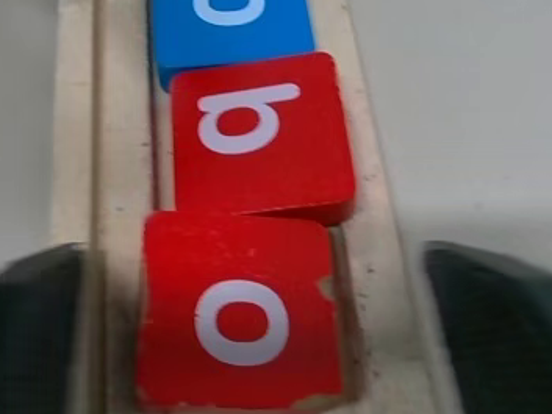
Question: depth from camera for the wooden tray at 122,58
Write 'missing' for anything that's not in the picture.
Answer: 4.8 inches

Question: How far is pixel 451,266 from where the picture was taken?
Answer: 3.7 inches

Question: What is the Euclidean distance between pixel 308,127 and pixel 305,116?
Answer: 0.1 inches

